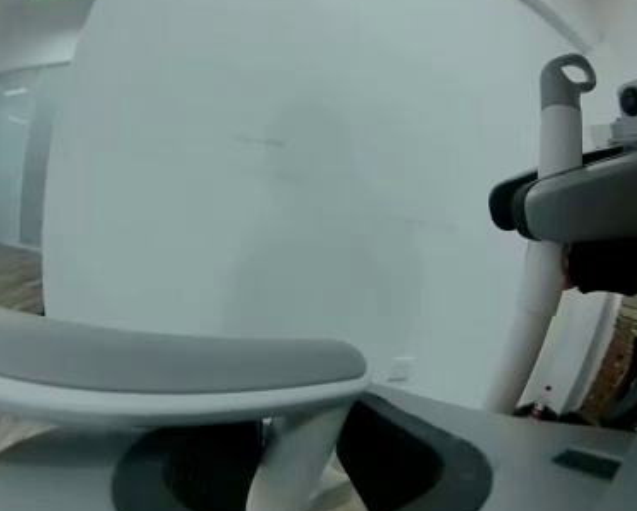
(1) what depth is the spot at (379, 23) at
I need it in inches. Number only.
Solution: 26.8
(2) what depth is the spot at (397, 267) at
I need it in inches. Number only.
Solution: 32.5
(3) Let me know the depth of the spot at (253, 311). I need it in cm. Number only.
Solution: 76.1
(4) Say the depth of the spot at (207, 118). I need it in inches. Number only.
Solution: 25.3
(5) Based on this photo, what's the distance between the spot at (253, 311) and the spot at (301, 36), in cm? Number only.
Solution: 86.3
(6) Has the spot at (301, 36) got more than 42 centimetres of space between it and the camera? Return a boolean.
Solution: true
